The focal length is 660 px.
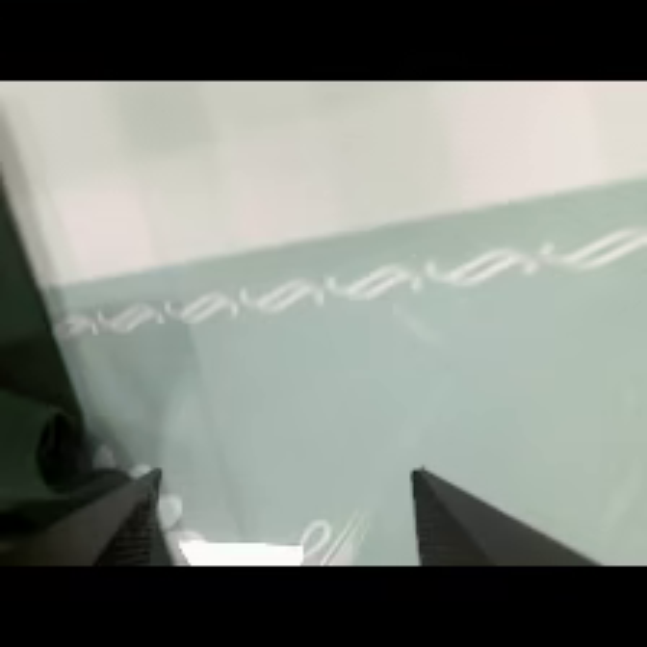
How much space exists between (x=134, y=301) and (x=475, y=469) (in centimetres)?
15.6

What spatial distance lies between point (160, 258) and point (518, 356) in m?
0.145

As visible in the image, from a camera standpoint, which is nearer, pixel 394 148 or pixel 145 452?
pixel 394 148

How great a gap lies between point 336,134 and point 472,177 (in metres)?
0.048

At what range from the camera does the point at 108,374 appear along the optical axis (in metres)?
0.308

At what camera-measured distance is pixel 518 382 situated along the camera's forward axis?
0.226m

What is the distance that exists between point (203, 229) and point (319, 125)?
0.062 metres

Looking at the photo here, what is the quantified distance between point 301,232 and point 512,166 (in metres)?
0.075

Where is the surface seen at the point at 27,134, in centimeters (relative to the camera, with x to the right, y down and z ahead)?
(-10.7, -9.5, 28.1)

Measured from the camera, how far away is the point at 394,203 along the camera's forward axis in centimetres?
22.6

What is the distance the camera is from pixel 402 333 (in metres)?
0.239

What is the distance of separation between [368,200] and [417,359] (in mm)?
59

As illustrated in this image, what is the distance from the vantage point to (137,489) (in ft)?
0.574

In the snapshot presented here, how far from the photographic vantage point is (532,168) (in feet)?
0.671

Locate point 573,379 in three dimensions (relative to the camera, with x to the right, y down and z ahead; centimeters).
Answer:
(9.6, 0.7, 21.8)

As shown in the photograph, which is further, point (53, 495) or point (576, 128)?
point (53, 495)

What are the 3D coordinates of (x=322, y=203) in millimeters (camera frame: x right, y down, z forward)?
(15, -56, 237)

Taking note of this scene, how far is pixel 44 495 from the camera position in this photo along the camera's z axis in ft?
0.949

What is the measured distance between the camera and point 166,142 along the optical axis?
0.255 m

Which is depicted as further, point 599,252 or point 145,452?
point 145,452

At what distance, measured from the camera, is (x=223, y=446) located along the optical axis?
0.292 metres
